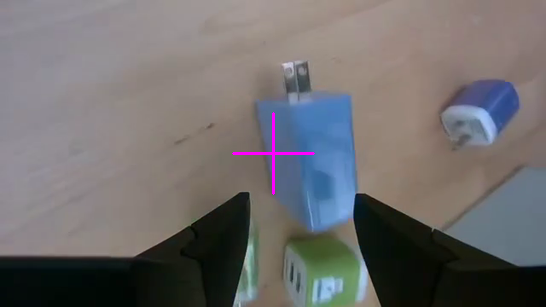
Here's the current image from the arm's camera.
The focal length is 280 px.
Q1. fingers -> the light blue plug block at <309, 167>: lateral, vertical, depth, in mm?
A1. right by 4 millimeters; up by 11 millimeters; forward by 13 millimeters

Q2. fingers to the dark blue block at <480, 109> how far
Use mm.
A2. 144 millimeters

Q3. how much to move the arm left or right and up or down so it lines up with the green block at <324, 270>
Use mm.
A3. right by 18 millimeters; down by 59 millimeters

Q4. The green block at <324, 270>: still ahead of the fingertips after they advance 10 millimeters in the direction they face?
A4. yes

